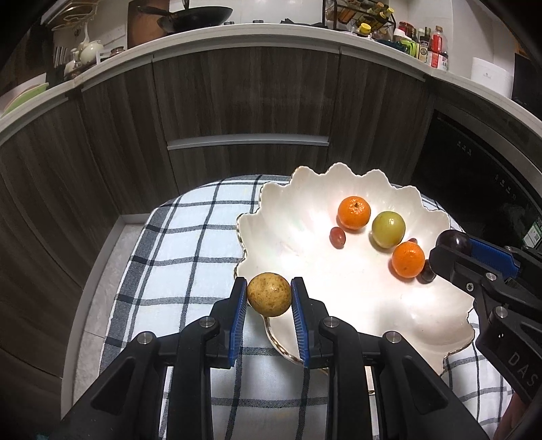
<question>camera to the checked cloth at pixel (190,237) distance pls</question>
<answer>26.6 centimeters</answer>
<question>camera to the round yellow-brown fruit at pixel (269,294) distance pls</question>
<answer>10.8 centimeters</answer>
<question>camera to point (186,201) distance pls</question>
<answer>31.6 centimeters</answer>
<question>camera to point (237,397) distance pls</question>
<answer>14.0 centimeters</answer>
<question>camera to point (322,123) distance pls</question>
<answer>62.7 centimeters</answer>
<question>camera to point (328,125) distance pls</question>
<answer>63.3 centimeters</answer>
